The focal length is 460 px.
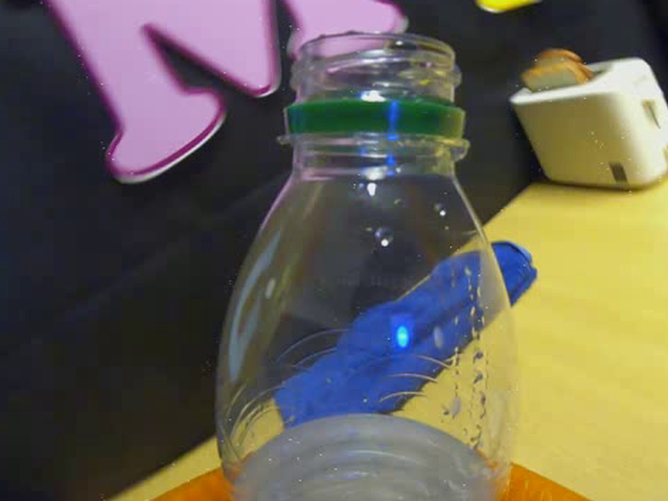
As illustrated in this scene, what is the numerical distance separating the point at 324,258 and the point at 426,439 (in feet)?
0.131

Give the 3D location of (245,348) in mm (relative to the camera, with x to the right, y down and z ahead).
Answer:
(-16, 20, 78)

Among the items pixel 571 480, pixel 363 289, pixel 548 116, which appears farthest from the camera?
pixel 548 116

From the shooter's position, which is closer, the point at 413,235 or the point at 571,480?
the point at 413,235

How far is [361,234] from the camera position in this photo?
0.242 ft

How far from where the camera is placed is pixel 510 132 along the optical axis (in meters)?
0.437

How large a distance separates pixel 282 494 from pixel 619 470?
219 millimetres

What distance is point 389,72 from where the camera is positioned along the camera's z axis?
0.074 m

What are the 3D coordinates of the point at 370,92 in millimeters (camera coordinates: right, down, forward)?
(6, -31, 74)

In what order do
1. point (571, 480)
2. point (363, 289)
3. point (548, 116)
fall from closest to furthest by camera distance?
point (363, 289) → point (571, 480) → point (548, 116)

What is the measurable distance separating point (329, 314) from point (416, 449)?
1.24 inches

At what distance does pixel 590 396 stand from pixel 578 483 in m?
0.072

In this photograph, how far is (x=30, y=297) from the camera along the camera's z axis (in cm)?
24.1

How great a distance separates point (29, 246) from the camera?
236 mm

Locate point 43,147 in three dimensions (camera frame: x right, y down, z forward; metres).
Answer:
(-0.178, -0.070, 0.228)

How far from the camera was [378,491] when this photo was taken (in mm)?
71

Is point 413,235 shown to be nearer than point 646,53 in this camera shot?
Yes

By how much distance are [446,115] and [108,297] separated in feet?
0.852

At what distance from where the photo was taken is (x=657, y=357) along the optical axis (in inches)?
9.33

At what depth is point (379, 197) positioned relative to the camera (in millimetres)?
75

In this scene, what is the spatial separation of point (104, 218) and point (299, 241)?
22.7 centimetres

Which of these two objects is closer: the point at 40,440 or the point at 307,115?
the point at 307,115

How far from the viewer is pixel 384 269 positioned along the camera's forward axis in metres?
0.072
